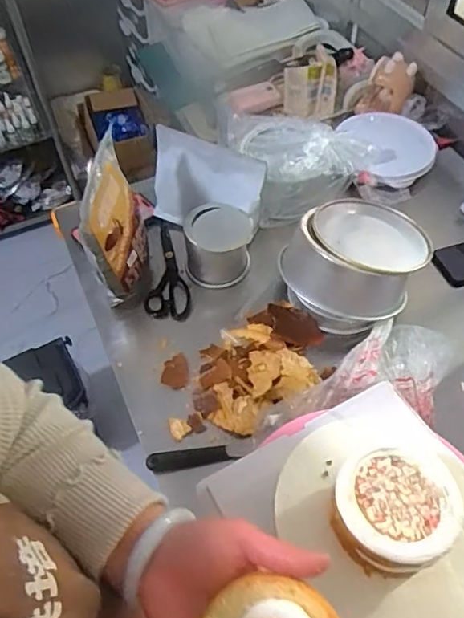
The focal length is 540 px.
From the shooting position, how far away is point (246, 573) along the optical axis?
35.6cm

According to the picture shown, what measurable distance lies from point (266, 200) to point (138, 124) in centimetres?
87.1

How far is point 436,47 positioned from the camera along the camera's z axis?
111.2 centimetres

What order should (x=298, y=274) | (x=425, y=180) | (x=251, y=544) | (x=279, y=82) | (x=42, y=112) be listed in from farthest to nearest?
(x=42, y=112) > (x=279, y=82) > (x=425, y=180) > (x=298, y=274) > (x=251, y=544)

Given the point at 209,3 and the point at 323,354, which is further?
the point at 209,3

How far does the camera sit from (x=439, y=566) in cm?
46.7

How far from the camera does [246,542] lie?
365mm

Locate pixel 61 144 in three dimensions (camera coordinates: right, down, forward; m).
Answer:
(-0.580, -0.560, 1.798)

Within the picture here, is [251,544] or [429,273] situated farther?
[429,273]

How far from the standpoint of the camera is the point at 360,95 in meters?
1.155

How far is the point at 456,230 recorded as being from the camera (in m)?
0.988

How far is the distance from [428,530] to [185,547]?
0.660ft

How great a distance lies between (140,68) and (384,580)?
1.737 m

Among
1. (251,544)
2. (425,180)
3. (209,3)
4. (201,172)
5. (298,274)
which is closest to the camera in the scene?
(251,544)

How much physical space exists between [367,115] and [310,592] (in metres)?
0.985

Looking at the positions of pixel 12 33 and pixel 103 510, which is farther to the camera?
pixel 12 33

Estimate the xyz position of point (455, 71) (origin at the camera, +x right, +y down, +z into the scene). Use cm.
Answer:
(44.6, -47.4, 110.1)

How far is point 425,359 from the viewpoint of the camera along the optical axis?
805mm

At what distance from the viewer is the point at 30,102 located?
5.546 feet

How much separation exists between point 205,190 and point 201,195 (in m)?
0.014

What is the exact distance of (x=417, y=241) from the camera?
0.818m

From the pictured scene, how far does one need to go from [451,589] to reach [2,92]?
1753mm

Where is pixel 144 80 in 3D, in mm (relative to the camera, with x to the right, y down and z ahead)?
(-301, -778, 1822)
